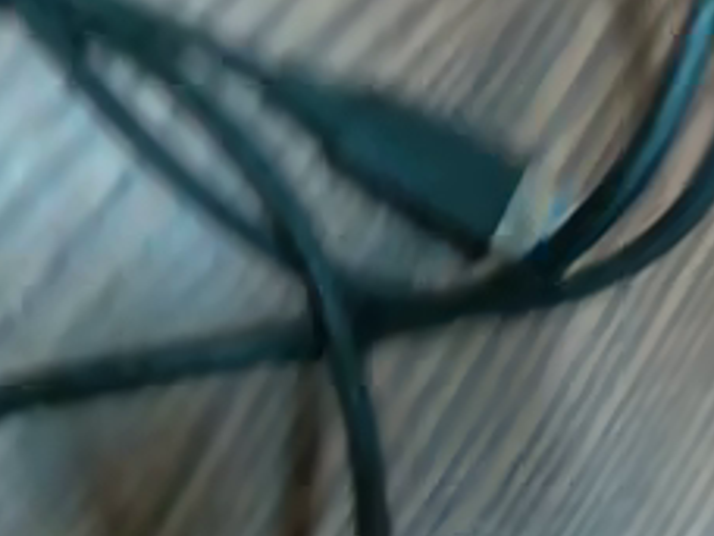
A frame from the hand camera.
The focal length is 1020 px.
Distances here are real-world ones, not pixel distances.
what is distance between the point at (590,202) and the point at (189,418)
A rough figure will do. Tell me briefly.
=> Close to 65mm.
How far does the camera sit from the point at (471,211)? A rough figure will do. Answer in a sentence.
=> That's 139mm.
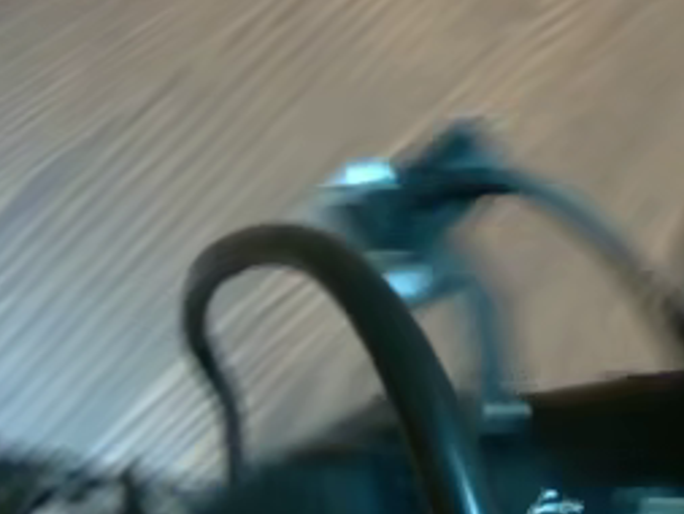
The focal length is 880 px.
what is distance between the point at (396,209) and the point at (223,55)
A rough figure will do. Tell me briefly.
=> Close to 366mm.
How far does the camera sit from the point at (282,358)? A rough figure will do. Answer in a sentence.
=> That's 494mm.
